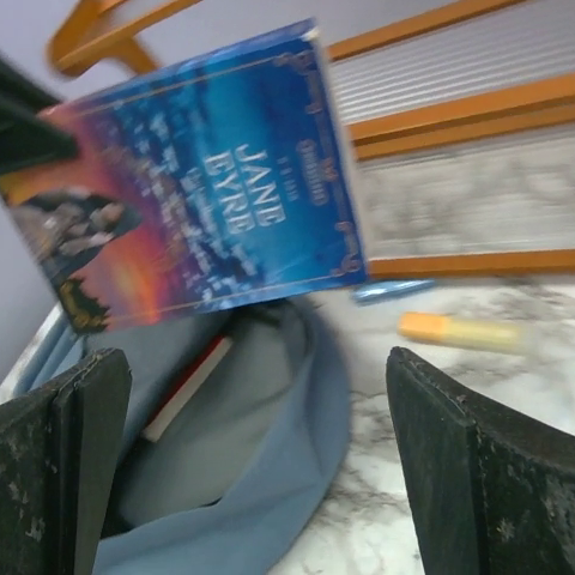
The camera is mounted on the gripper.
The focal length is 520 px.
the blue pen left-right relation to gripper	right
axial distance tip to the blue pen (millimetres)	245
